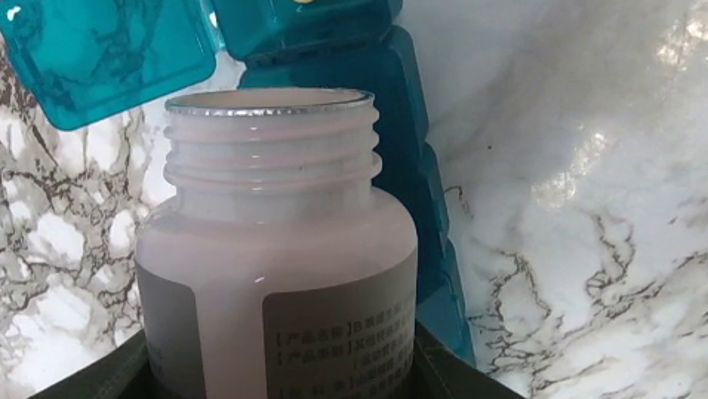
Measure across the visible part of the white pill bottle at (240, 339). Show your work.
True size ~ 4.5 cm
Edges: (147, 339), (412, 339)
Size in pixels = 412 - 147 = 265 px
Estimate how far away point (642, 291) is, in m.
0.156
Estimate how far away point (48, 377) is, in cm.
29.9
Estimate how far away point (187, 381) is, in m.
0.092
